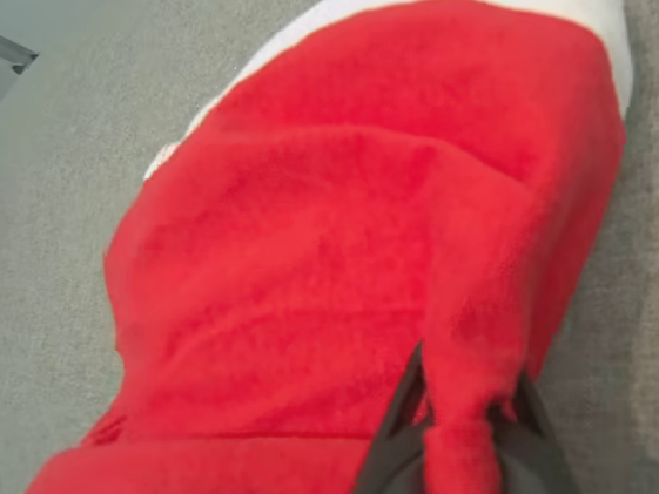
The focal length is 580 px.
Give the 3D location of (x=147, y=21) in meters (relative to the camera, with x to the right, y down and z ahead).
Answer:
(-0.087, -0.110, 0.315)

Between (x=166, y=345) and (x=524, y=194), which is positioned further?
(x=166, y=345)

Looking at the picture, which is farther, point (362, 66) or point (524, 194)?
point (362, 66)

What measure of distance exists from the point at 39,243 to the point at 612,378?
0.308 metres

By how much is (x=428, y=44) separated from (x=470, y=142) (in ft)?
0.066

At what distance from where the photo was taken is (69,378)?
0.855 ft

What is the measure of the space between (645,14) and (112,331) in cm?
21.2

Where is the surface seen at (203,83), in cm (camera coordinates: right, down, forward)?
(-4.7, -6.2, 24.1)

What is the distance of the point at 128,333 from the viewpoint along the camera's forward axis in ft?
0.434

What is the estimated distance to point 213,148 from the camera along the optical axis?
0.124 m

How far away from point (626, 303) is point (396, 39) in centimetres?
6.5

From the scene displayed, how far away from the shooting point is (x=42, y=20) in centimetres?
98.1

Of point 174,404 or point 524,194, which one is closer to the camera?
point 524,194

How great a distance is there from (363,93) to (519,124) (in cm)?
3.4

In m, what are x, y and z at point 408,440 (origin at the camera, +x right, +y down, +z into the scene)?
(0.010, 0.026, 0.075)

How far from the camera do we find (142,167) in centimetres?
26.0

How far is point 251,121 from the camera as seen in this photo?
4.95 inches

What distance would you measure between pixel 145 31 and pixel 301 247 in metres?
0.238

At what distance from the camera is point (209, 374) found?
0.110m

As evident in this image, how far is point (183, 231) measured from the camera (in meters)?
0.124

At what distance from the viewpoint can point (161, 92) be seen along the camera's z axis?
27.0 centimetres
